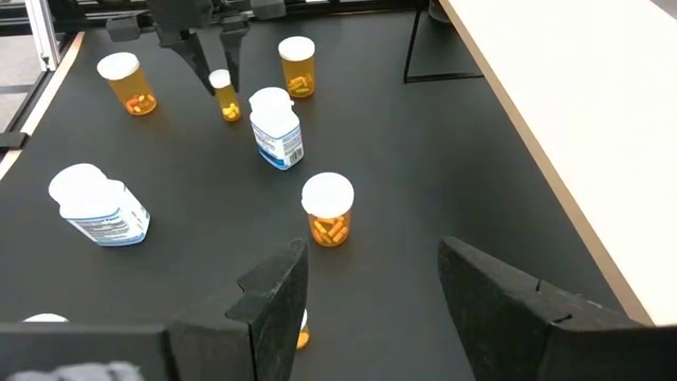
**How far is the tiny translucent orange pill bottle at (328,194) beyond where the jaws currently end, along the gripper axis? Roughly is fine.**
about 18 cm

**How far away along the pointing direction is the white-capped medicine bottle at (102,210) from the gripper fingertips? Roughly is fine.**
about 18 cm

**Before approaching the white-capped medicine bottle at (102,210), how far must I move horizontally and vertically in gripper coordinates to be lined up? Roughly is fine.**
22 cm left, then 6 cm down

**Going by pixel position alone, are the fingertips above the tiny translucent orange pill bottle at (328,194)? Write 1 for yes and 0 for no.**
0

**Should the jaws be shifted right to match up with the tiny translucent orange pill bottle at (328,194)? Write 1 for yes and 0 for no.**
0

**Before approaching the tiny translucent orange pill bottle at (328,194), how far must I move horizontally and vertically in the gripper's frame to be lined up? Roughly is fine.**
2 cm left, then 5 cm down

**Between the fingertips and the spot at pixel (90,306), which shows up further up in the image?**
the fingertips

